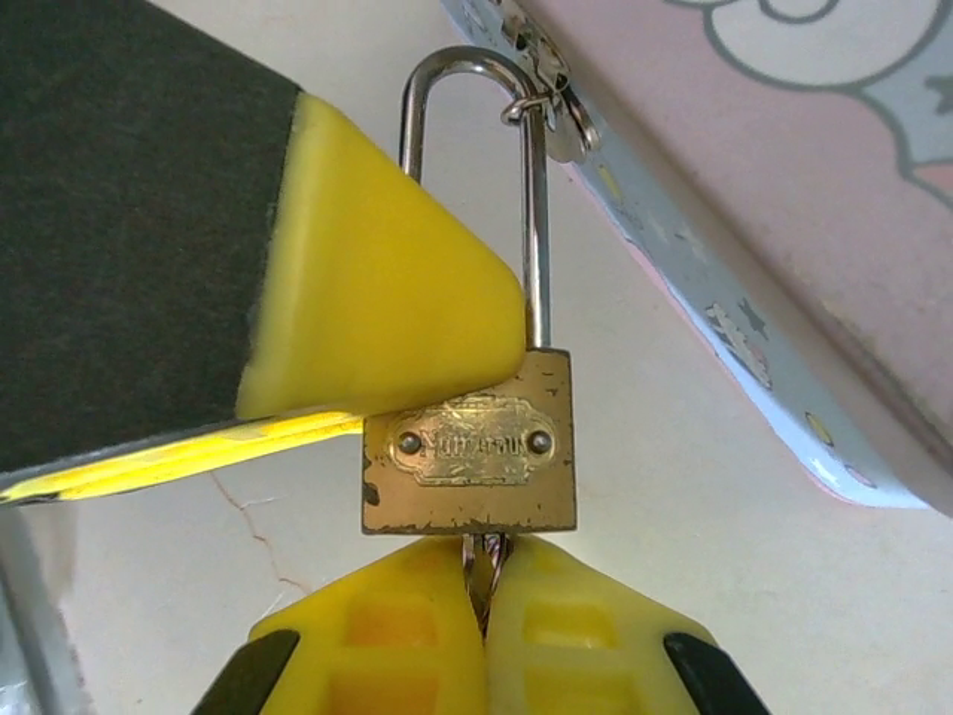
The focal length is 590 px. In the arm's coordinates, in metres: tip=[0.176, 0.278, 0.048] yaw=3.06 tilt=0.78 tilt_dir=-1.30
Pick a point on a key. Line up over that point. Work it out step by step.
Key: pixel (480, 569)
Spot straight below the gripper: (535, 551)
Offset right in the picture ~ 0.005 m (as if seen from straight overhead; perspective puts the point's pixel left of the landing spot)
Offset up in the picture ~ 0.000 m
Picture right, in the arm's axes = (cos(yaw), sin(yaw)) = (cos(3.06), sin(3.06)) = (-0.997, 0.082)
Picture up, in the arm's axes = (-sin(yaw), cos(yaw)) = (-0.082, -0.997)
Move = offset right * picture right + offset up * picture up = 0.005 * (-0.997, 0.082) + 0.000 * (-0.082, -0.997) = (-0.005, 0.000) m
Target = tip + move = (0.176, 0.278) + (-0.005, 0.000) = (0.171, 0.278) m
Length of the move = sqrt((-0.005)**2 + 0.000**2) = 0.005 m
Already lined up (within 0.02 m)? 0.005 < 0.02, so yes
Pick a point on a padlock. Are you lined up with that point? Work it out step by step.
Padlock: pixel (469, 444)
Spot straight below the gripper: (535, 551)
Offset right in the picture ~ 0.006 m (as if seen from straight overhead; perspective puts the point's pixel left of the landing spot)
Offset up in the picture ~ 0.017 m
Picture right, in the arm's axes = (cos(yaw), sin(yaw)) = (cos(3.06), sin(3.06)) = (-0.997, 0.082)
Picture up, in the arm's axes = (-sin(yaw), cos(yaw)) = (-0.082, -0.997)
Move = offset right * picture right + offset up * picture up = 0.006 * (-0.997, 0.082) + 0.017 * (-0.082, -0.997) = (-0.007, -0.016) m
Target = tip + move = (0.176, 0.278) + (-0.007, -0.016) = (0.169, 0.262) m
Length of the move = sqrt((-0.007)**2 + (-0.016)**2) = 0.017 m
Lined up (within 0.02 m)? 0.017 < 0.02, so yes
